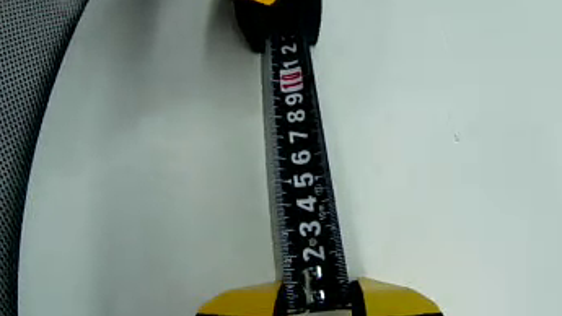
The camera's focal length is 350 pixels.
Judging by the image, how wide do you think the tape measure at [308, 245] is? Around 0.9 inches.
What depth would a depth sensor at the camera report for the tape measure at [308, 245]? Around 4.5 inches.
